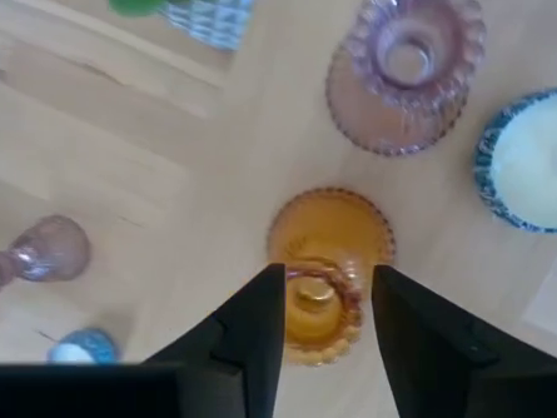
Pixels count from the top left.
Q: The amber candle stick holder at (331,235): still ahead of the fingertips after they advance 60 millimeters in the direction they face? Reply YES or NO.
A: YES.
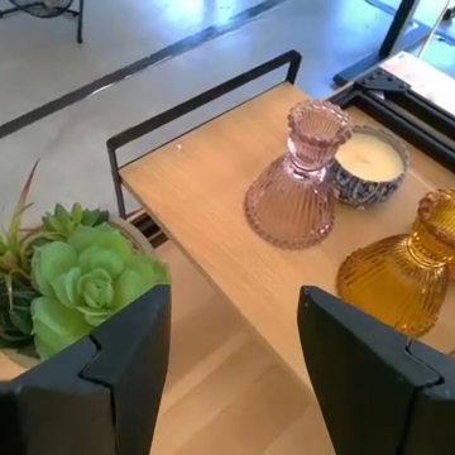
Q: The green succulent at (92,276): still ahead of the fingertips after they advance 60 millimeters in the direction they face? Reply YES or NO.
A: YES.
